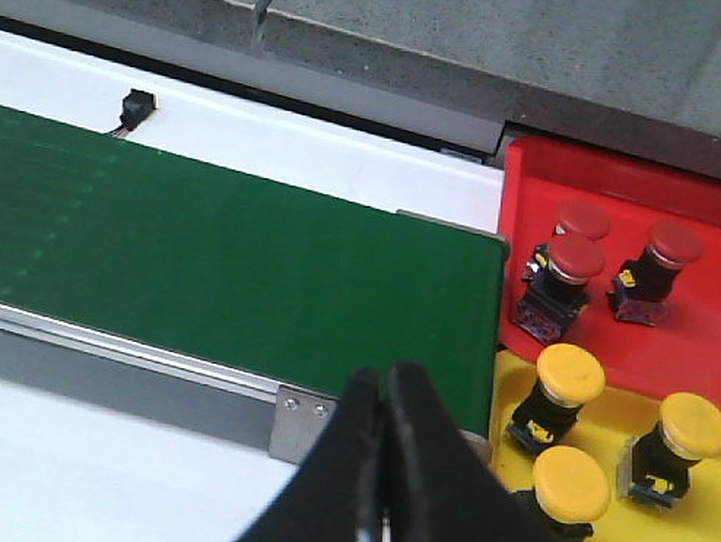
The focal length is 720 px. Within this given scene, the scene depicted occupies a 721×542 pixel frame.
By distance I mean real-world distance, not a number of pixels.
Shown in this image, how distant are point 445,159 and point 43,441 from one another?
390 mm

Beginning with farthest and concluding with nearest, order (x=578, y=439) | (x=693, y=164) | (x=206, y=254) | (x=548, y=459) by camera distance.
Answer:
1. (x=693, y=164)
2. (x=578, y=439)
3. (x=206, y=254)
4. (x=548, y=459)

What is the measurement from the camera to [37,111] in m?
0.595

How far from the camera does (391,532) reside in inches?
3.89

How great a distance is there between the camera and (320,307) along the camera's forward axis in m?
0.409

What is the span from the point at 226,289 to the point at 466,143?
12.43 inches

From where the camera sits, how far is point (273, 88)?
644mm

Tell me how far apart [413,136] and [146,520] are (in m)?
0.395

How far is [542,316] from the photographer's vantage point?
49.1 centimetres

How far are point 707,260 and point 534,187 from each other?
0.500ft

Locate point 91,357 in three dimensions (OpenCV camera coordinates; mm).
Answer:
(-163, 52, 447)

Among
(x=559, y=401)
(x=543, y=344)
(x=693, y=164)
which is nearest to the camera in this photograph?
(x=559, y=401)

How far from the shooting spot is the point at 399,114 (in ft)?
2.073

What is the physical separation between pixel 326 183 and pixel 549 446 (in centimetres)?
27.8

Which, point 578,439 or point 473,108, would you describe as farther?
point 473,108

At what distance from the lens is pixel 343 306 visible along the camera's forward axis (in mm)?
413

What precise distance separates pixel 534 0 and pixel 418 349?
1.437 ft

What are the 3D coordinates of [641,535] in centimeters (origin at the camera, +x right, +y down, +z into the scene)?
(16.1, 15.1, 42.0)

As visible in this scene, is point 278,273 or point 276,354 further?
point 278,273

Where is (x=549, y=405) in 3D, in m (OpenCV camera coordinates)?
(0.106, 0.075, 0.407)

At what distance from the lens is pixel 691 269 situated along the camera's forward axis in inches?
22.93

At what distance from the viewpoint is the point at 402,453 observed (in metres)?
0.089

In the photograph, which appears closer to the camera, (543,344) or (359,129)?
(543,344)
